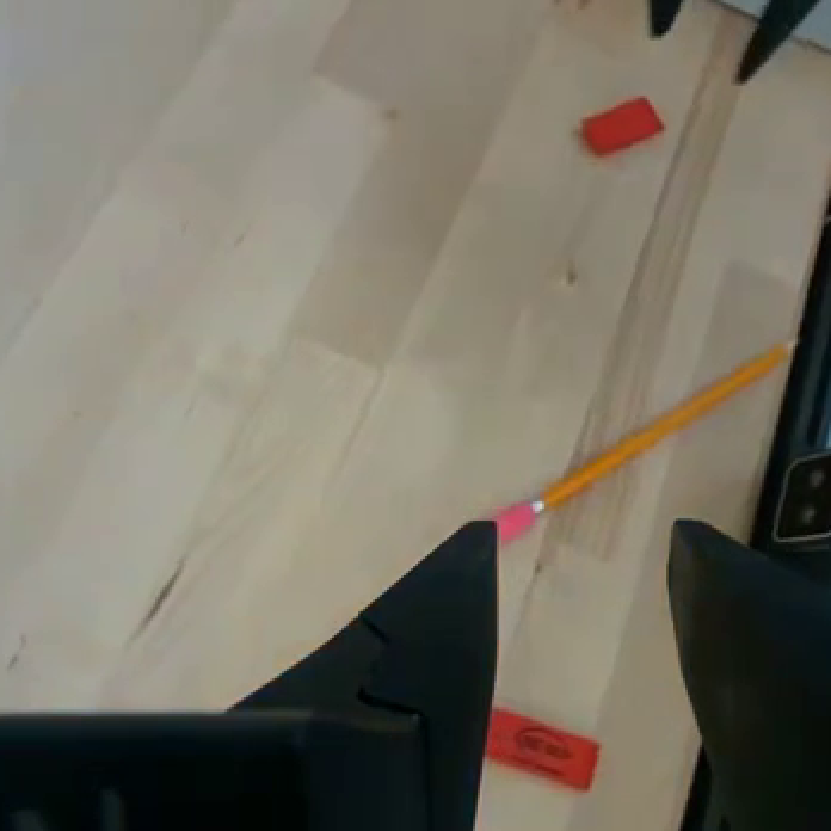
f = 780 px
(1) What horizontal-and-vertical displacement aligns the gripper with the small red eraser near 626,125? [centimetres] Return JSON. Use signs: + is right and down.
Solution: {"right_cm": 5.3, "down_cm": -6.7}
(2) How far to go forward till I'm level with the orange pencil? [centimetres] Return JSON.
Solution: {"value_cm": 21.0}
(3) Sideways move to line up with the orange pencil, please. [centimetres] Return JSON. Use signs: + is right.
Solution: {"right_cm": -0.8}
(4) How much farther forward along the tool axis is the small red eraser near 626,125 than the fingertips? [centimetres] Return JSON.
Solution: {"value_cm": 35.4}
